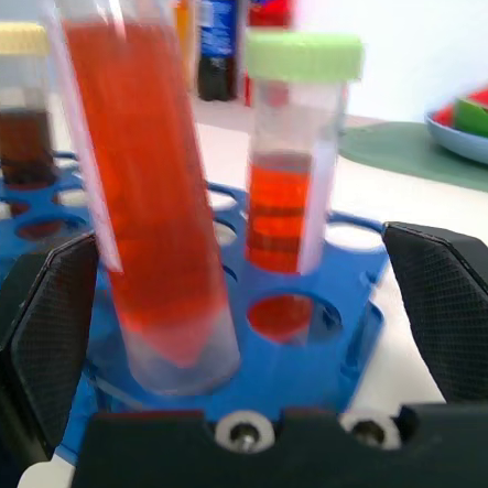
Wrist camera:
- What's the camera depth reading for the green cap? Report lengths in inches. A rough figure will do. Reply in plain English.
- The camera is 5 inches from the green cap.
- Determine whether the green cap is wider than 1.1 inches. (Y/N)
- N
